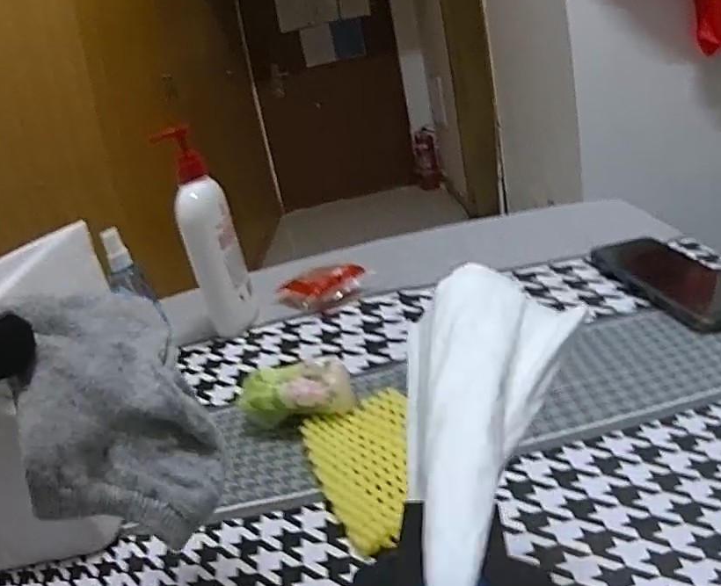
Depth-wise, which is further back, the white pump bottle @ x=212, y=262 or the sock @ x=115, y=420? white pump bottle
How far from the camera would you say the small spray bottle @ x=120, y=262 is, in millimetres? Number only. 499
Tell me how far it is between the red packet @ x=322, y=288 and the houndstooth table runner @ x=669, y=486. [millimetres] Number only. 347
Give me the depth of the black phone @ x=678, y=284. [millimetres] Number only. 381
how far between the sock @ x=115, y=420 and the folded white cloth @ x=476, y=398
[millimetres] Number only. 119
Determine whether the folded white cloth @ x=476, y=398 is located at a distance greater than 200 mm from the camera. no
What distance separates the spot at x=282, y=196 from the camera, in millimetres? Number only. 4048
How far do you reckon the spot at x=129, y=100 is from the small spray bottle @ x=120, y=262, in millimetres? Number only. 1351
